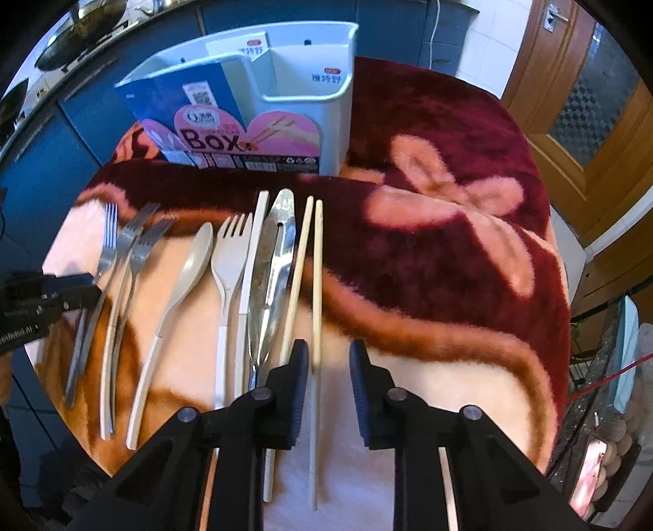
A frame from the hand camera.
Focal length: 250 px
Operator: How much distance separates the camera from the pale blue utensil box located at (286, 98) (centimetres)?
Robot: 11.6 centimetres from the camera.
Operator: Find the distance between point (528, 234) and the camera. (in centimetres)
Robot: Approximately 15.9 centimetres.
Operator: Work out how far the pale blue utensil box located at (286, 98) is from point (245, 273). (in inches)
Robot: Close to 4.3 inches.
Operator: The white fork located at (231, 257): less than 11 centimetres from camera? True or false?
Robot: false
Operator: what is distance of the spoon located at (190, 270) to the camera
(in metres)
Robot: I'd estimate 0.142 metres.
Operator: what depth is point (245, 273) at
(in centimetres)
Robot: I'd estimate 14.1 centimetres.
